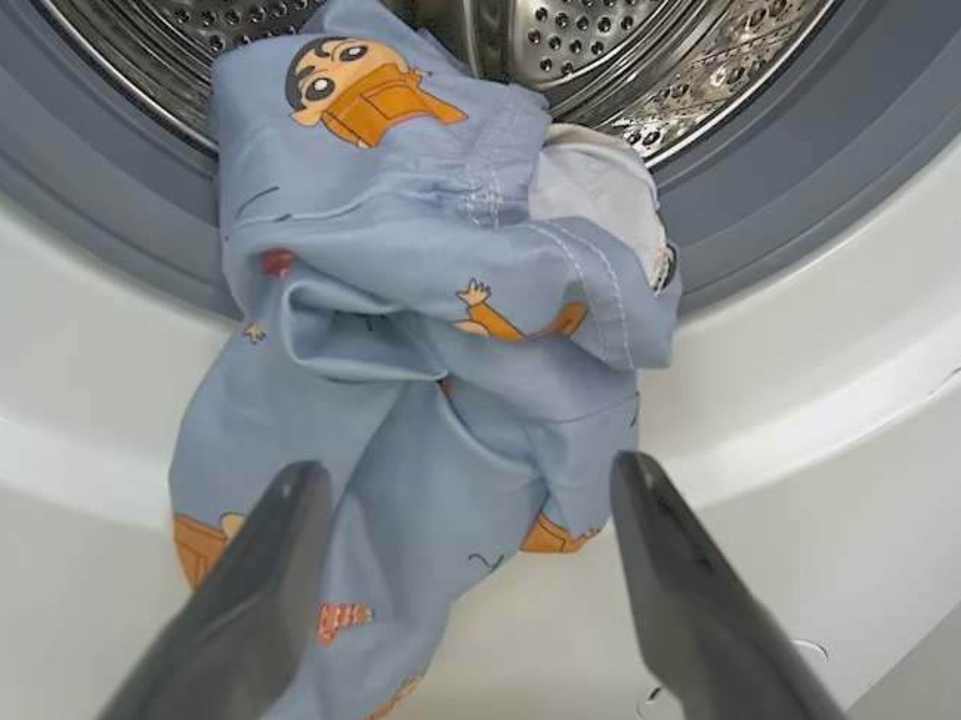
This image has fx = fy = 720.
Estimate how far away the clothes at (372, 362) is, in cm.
18.5
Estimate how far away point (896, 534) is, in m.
0.32
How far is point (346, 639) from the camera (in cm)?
23.3
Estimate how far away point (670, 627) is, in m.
0.08
